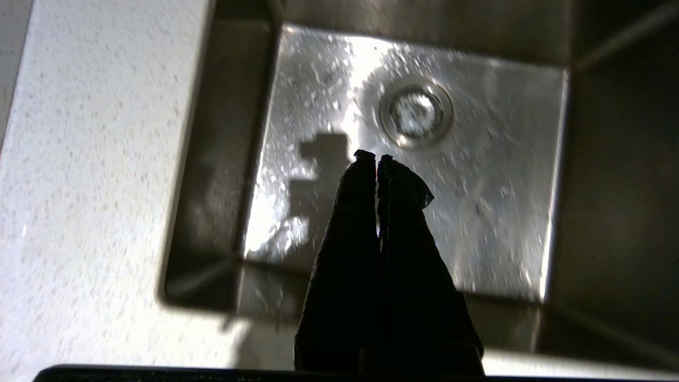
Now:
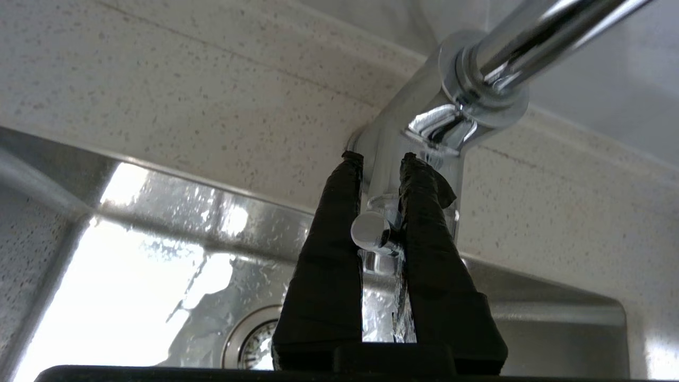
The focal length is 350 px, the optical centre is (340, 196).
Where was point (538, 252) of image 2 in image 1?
out of view
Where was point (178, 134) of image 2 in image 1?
out of view
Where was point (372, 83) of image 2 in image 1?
out of view
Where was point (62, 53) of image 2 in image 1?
out of view
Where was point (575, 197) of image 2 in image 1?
out of view
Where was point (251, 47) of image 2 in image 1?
out of view
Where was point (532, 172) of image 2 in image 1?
out of view
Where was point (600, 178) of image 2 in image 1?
out of view
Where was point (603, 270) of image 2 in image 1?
out of view
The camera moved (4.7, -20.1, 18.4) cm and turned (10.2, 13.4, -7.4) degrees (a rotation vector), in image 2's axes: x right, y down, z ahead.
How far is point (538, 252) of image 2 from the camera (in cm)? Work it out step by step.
In image 1: out of view, so can't triangulate
Depth by eye ≈ 22.7 cm
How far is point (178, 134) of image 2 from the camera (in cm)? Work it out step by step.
In image 1: out of view, so can't triangulate
Depth by eye ≈ 19.2 cm
